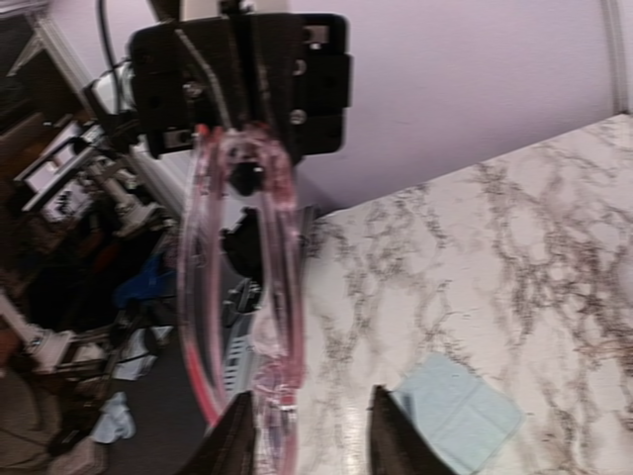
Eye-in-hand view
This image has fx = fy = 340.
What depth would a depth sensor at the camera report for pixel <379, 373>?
37.3 cm.

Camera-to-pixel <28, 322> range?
76.3 cm.

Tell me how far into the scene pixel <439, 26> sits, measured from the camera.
47.9 cm.

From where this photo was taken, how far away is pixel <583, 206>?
38.0 cm.

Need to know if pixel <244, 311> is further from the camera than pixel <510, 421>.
Yes.

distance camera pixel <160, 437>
44.0 cm.

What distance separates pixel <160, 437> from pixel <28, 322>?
69.1 cm.

